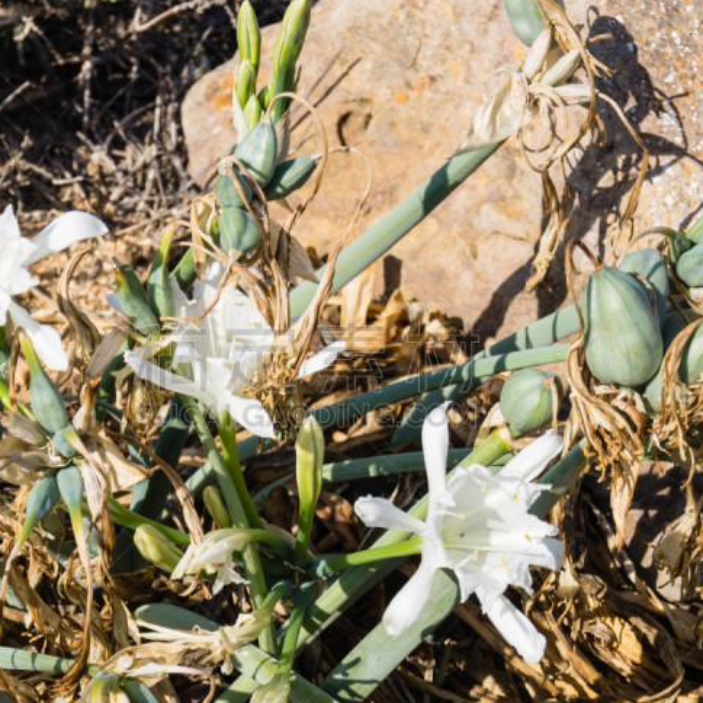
Along the camera's viewing axis, the thick green stalk located at column 394, row 225 is 56.0 centimetres out.
The depth of the green seed pod located at column 620, row 328 is 45.3 centimetres.
Looking through the camera, the flower petal located at column 436, row 449 is about 46.2 centimetres away.
Seen from the camera, the green stem located at column 237, row 517 lies at a depth of 49.5 centimetres.
Checking point column 603, row 629 against the green flower bud located at column 308, row 482, the one with less depth is the green flower bud located at column 308, row 482.
